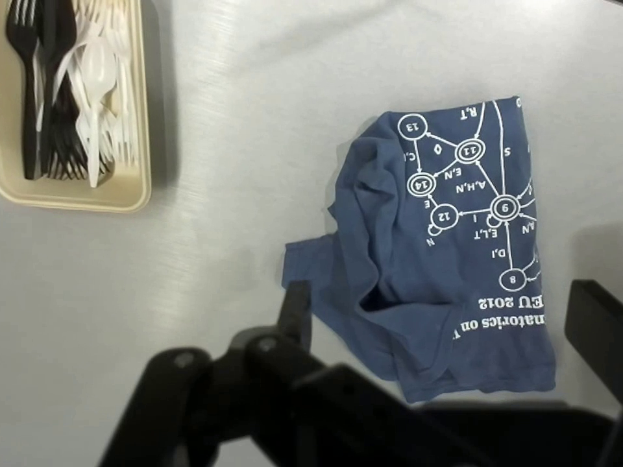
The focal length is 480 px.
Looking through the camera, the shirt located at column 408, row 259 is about 18.7 in away.
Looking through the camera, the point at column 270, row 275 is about 21.4 in away.
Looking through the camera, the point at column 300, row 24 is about 17.9 in away.
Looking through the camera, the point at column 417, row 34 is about 17.5 in away.
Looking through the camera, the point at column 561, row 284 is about 20.3 in away.
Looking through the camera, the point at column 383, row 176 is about 16.8 in away.
